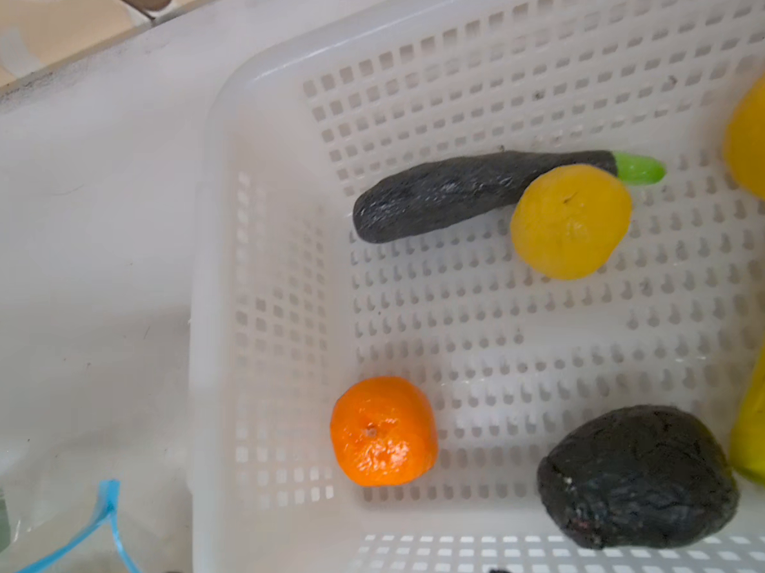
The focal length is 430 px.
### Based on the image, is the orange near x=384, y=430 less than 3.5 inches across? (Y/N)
Y

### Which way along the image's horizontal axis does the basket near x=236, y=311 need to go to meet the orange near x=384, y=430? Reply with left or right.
right

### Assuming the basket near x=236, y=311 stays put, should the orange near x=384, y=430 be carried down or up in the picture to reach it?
up

